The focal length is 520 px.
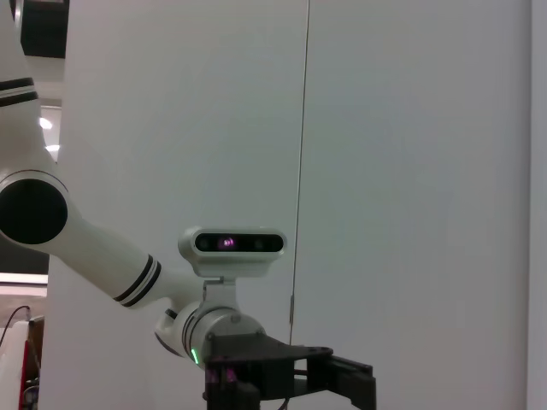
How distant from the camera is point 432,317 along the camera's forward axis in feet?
2.399

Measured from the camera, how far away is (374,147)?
2.400 feet

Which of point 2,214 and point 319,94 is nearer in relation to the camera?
point 2,214

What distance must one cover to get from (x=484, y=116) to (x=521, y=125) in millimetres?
55

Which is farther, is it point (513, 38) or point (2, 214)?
point (513, 38)

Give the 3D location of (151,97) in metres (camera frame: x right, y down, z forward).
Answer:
(-0.175, -0.149, 0.713)

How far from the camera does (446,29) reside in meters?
0.740

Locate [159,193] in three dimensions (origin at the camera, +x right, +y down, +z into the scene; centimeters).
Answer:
(-16.4, -1.8, 70.9)

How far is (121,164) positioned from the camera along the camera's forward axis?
0.708 metres

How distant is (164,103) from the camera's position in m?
0.713

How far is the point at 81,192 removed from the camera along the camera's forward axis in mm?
704

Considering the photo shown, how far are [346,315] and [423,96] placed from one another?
0.327 meters

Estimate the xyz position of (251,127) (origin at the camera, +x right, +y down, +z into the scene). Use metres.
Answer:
(-0.038, -0.110, 0.720)

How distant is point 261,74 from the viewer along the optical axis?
723 mm

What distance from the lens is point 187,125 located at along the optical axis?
2.343 feet

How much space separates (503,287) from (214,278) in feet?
1.524

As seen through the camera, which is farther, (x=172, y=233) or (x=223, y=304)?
(x=172, y=233)

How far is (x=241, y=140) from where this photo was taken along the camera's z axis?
0.718m

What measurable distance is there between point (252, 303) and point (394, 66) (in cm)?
38.9

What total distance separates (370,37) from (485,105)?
0.191 m

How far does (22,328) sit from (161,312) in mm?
1446
